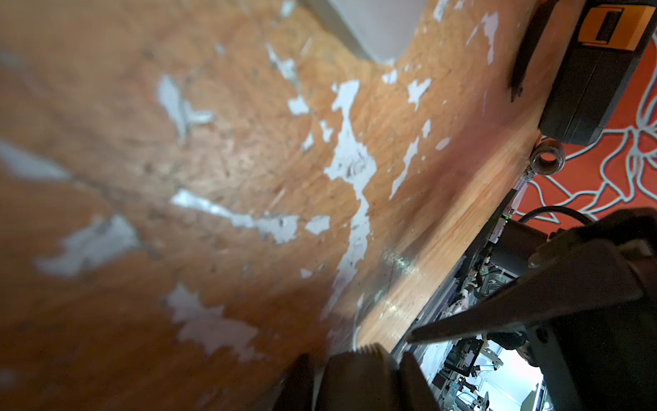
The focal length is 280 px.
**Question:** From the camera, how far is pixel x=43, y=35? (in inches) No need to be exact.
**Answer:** Around 1 inch.

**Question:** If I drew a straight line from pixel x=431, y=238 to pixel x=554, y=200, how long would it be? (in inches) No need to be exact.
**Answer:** ~24 inches

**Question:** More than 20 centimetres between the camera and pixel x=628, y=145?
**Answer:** Yes

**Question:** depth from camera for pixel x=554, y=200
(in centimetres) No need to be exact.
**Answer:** Looks like 59 centimetres.

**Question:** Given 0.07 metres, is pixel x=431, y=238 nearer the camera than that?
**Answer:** No

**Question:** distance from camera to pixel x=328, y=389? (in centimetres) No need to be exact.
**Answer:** Depth: 7 centimetres.

